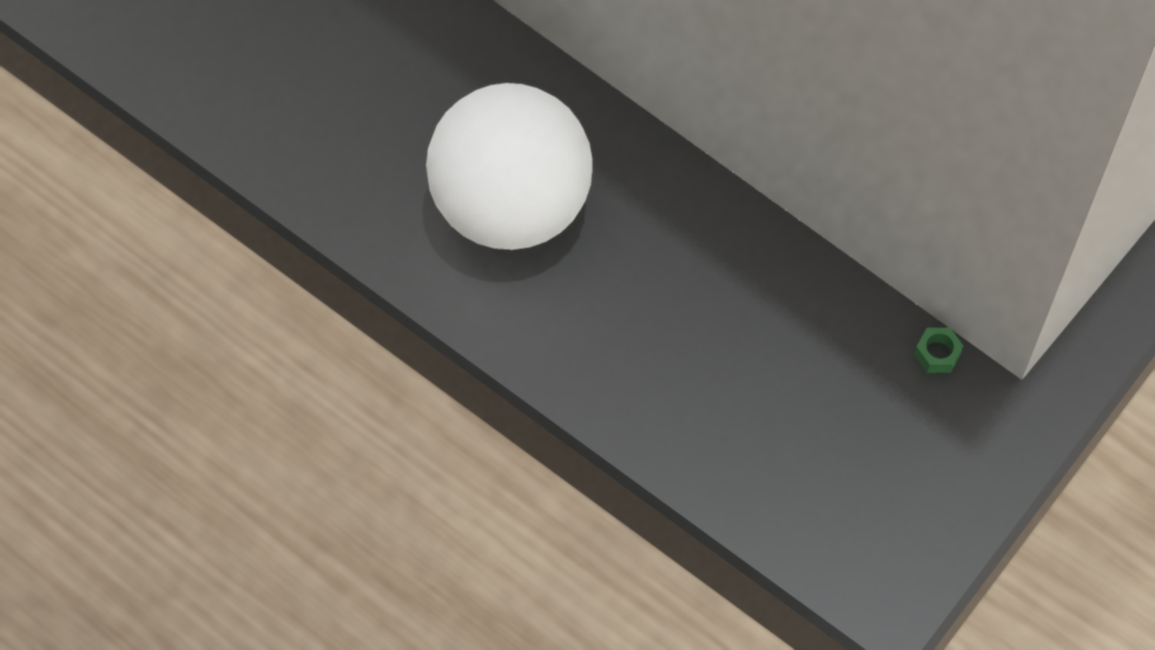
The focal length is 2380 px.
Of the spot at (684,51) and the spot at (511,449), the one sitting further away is the spot at (511,449).
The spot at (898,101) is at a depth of 51.0 centimeters.
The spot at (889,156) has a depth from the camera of 53.1 centimeters.
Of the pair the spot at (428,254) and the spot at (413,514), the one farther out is the spot at (413,514).
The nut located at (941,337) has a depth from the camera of 57.1 centimeters.
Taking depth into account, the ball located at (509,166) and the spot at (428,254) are 4.3 centimeters apart.
